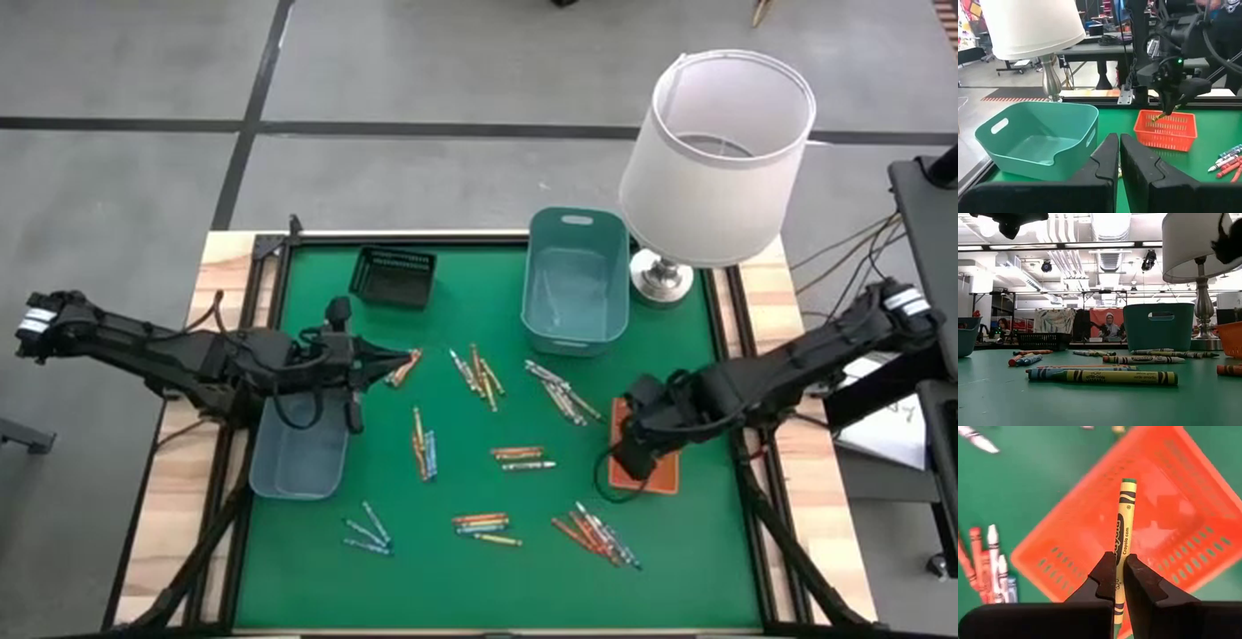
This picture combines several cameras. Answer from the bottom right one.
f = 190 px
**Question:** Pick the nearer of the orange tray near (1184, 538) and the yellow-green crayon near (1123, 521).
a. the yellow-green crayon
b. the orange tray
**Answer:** a.

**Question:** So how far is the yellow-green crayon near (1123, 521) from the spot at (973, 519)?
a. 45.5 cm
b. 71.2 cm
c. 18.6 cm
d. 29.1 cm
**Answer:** c.

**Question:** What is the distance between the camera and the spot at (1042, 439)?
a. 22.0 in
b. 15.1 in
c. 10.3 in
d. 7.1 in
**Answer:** d.

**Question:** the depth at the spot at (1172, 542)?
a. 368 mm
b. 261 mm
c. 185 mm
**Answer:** c.

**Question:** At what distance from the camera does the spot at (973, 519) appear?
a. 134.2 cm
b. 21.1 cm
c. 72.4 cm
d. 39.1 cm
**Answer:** b.

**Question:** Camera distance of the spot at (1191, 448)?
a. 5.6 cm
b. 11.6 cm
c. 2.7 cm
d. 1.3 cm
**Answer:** b.

